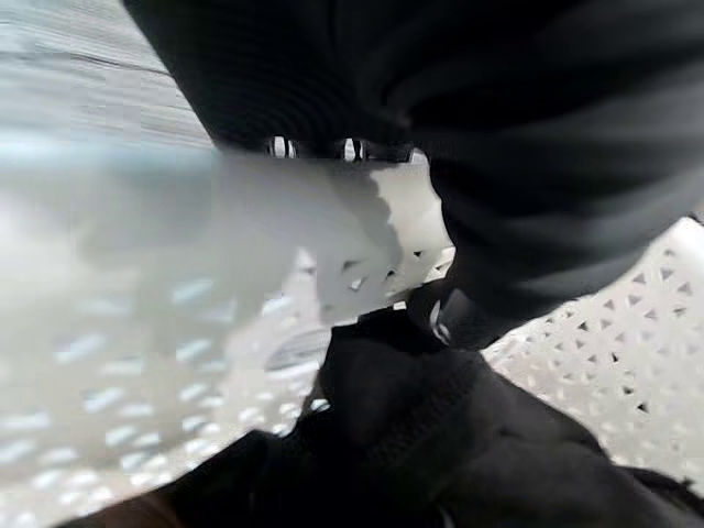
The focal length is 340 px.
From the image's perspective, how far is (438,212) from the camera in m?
0.13

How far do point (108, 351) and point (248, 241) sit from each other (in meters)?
0.04

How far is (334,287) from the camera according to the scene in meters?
0.12

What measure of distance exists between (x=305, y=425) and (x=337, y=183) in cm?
9.9

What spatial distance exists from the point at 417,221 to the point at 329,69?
0.247 feet

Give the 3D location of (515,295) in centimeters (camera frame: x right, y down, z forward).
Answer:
(3.7, 0.3, 8.0)

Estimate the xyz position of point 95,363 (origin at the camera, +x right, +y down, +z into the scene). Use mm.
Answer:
(-54, 16, 70)

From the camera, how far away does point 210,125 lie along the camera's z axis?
7.7 centimetres

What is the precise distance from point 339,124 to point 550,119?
0.05m

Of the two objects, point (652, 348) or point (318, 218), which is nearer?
point (318, 218)

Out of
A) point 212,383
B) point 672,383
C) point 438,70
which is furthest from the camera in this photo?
point 672,383

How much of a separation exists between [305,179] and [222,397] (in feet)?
0.24

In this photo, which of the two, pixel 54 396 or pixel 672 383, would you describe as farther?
pixel 672 383

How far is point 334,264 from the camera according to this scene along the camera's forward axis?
0.344ft

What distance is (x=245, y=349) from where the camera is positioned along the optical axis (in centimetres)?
10.0

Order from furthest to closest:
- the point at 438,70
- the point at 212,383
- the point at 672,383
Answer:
the point at 672,383 > the point at 212,383 > the point at 438,70

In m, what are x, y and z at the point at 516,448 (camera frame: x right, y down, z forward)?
(0.060, 0.063, 0.130)

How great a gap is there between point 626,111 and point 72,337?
0.303 feet

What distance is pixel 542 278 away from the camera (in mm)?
71

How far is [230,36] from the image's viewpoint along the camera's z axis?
56mm

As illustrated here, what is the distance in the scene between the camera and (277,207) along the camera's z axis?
0.07m

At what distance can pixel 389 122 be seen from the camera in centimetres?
7.1

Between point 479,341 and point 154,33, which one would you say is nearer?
point 154,33
